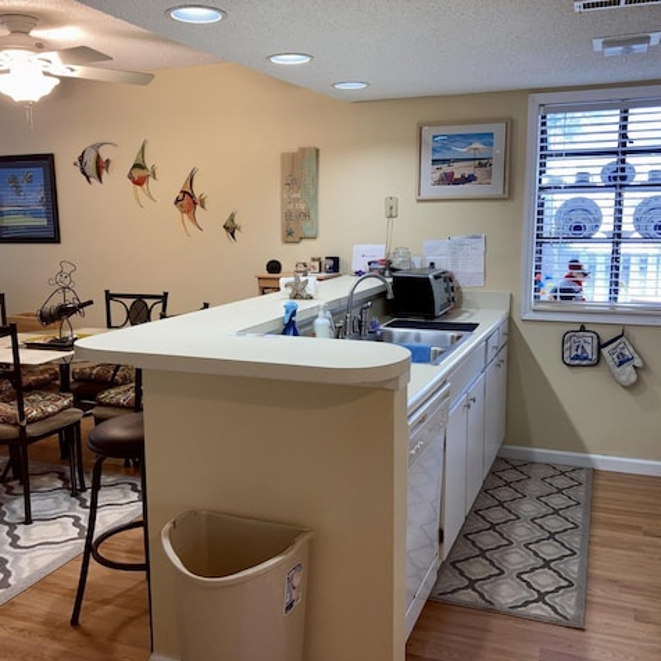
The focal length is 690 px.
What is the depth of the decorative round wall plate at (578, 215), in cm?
394.7
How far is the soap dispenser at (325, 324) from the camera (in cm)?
278.1
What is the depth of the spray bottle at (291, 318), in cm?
260.5
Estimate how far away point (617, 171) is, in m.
3.840
